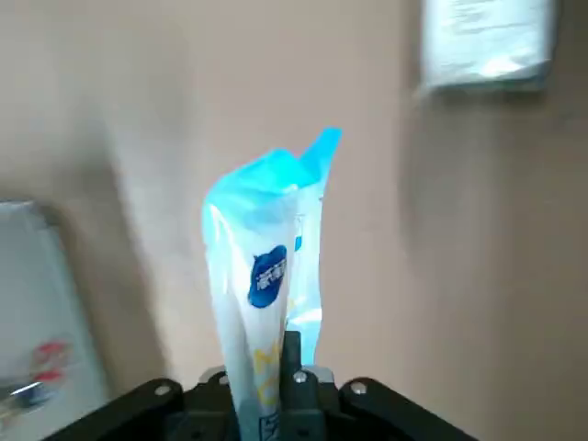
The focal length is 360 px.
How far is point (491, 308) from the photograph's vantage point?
30.7cm

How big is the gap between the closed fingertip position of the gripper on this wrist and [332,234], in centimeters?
15.0

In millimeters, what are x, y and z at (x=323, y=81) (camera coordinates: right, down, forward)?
(21, -103, 258)

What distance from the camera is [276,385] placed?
0.345 feet

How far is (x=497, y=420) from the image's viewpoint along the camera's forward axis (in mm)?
342

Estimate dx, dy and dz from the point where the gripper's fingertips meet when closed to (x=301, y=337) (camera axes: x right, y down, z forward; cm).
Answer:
(1.1, -0.3, 0.2)

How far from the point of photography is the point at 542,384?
32.7 cm

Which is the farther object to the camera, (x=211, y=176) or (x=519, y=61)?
(x=211, y=176)

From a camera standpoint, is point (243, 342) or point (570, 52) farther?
point (570, 52)

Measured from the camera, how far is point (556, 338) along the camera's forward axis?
312mm

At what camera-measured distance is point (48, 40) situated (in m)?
0.259

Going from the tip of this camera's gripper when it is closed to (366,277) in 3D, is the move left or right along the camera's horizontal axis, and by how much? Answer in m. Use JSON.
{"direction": "right", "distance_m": 0.069}

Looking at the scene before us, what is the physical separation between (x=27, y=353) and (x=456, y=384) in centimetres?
36.6

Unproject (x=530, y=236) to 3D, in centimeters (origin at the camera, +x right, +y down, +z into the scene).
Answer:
(19.1, 1.2, 28.6)

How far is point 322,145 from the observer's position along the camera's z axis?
0.148 metres

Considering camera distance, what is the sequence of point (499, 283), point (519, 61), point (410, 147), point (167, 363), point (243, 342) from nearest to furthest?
point (243, 342)
point (519, 61)
point (410, 147)
point (499, 283)
point (167, 363)

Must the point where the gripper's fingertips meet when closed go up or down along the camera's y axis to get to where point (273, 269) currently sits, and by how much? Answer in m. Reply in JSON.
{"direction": "up", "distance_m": 0.042}

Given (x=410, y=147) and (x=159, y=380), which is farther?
(x=410, y=147)

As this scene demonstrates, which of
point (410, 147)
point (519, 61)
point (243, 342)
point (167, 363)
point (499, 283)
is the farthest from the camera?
point (167, 363)

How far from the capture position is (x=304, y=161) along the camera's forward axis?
13.8 centimetres

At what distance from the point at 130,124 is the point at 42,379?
216 mm

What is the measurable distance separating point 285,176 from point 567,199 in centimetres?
27.6

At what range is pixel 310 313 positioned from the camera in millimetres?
164

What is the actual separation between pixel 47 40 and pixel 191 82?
4.28 inches

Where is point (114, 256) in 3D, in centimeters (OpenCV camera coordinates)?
(-15.8, 3.0, 30.9)

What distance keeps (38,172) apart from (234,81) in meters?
0.180

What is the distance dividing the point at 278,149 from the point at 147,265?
0.154 metres
